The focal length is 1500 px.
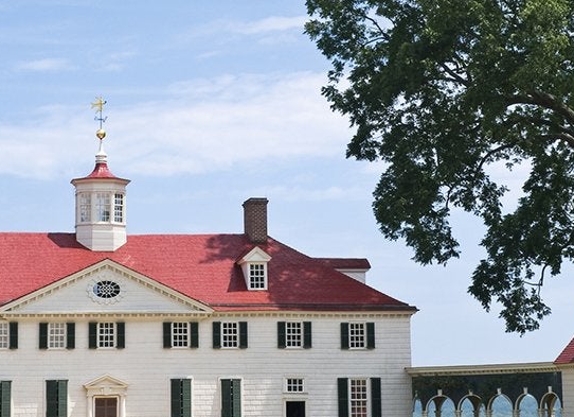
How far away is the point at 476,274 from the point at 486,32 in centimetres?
956

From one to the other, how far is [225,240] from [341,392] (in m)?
7.43

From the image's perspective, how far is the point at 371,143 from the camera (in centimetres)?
4974

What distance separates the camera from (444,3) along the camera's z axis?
142ft

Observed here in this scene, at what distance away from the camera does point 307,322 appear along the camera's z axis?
52172 millimetres

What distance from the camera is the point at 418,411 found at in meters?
77.0

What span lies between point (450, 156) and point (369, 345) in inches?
349

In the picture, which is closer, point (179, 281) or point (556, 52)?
point (556, 52)

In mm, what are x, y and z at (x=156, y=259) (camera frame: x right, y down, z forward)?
(-4689, 1816, 54114)

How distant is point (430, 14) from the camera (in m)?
44.1

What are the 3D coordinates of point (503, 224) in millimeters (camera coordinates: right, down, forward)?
(7083, 519, 48983)

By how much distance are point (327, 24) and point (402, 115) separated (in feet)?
12.8

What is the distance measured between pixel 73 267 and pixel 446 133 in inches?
565

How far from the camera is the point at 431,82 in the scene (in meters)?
47.7

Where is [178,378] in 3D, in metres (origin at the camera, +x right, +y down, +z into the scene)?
(-3.66, 5.72, 51.14)

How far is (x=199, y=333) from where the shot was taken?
51620 mm

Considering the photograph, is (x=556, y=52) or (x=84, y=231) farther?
(x=84, y=231)

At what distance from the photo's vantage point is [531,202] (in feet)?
162

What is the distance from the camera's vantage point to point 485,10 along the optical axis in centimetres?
4322

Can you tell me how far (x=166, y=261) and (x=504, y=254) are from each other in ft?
40.8
